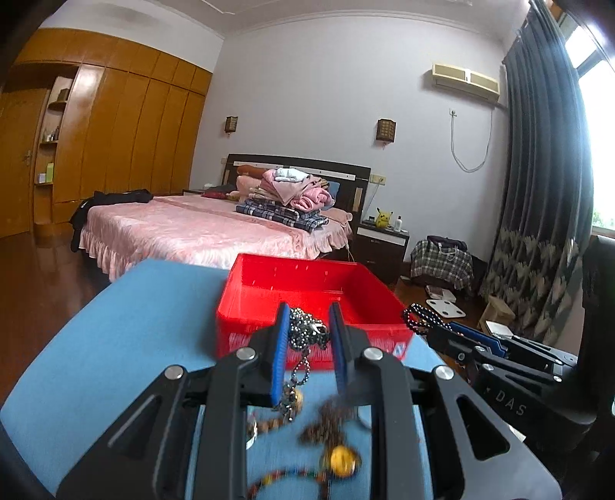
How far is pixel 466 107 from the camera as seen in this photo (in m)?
1.75

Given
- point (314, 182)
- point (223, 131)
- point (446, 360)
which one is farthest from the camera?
point (223, 131)

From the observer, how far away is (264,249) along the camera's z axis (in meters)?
1.03

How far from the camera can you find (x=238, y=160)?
290.4 centimetres

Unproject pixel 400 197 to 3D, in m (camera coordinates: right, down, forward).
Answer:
(0.936, -0.570, 2.264)

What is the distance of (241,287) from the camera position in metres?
0.43

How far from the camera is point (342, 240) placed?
2.06m

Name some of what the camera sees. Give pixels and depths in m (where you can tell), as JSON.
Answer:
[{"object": "blue table", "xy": [135, 327], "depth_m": 0.244}, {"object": "brown bead string", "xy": [331, 419]}, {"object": "bunched silver chain", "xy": [308, 333]}]

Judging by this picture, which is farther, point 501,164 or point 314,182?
point 501,164

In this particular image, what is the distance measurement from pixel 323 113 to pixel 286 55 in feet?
3.87

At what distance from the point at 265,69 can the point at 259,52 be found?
42.8 cm

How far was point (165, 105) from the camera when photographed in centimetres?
239.9

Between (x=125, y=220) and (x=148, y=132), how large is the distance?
2473mm

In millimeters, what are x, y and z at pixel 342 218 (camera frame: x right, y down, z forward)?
(313, -325, 2214)

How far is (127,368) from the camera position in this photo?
0.583 ft

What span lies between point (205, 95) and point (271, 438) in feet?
13.95

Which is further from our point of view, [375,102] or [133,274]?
[375,102]

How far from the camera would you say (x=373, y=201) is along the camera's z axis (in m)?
2.38
